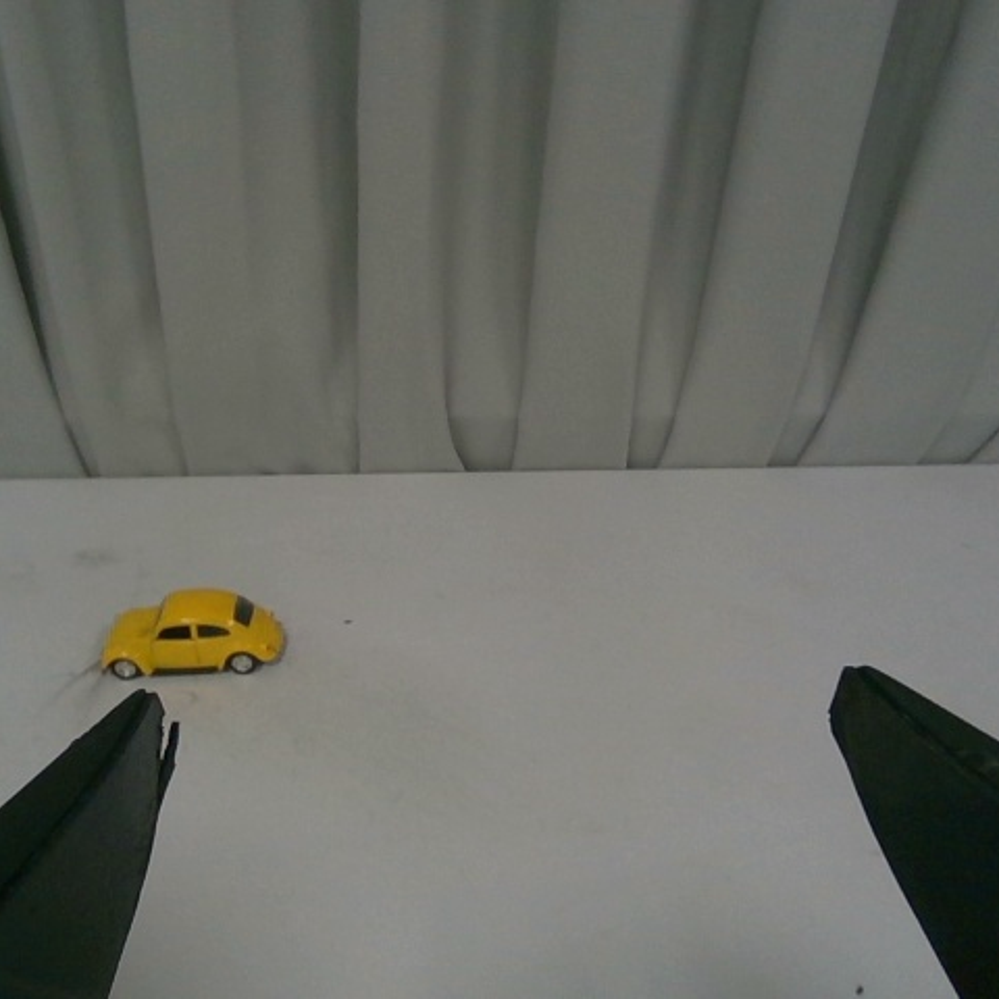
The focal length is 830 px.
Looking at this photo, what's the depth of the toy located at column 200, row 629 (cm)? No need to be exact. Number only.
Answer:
45
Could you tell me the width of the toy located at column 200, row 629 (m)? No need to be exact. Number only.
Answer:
0.04
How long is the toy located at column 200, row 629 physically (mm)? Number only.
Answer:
96
